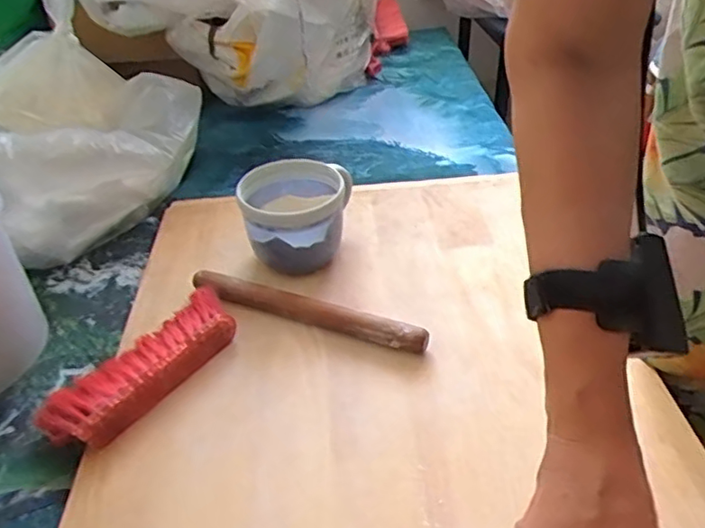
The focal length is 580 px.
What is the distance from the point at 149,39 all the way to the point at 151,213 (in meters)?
0.321

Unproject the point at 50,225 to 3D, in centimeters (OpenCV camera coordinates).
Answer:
(-35.9, -4.6, 69.5)

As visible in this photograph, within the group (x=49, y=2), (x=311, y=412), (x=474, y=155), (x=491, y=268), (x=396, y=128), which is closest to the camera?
(x=311, y=412)

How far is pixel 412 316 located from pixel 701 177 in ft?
0.950

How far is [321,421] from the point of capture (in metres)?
0.517

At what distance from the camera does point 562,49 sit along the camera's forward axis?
0.308 m

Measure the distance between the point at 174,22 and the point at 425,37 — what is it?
639 mm

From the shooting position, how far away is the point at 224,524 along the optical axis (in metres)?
0.447

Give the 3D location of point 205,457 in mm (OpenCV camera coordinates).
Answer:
(-125, 164, 496)

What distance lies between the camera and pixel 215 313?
58.3 cm

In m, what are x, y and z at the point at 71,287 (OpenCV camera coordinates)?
(-0.333, 0.028, 0.693)

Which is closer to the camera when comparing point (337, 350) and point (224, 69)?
point (337, 350)

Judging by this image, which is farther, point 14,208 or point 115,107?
point 115,107

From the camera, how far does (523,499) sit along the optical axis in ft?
1.456

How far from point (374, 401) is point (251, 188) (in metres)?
0.292

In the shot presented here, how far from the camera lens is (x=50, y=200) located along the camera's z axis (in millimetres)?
686

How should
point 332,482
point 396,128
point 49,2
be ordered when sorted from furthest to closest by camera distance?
point 396,128
point 49,2
point 332,482

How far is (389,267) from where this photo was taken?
685mm

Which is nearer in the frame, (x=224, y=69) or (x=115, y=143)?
(x=115, y=143)

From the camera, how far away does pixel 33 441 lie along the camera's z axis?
51.5 cm

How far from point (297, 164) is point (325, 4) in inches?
16.54

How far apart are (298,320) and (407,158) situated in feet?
1.318

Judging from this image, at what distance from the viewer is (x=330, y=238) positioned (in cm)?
65.6
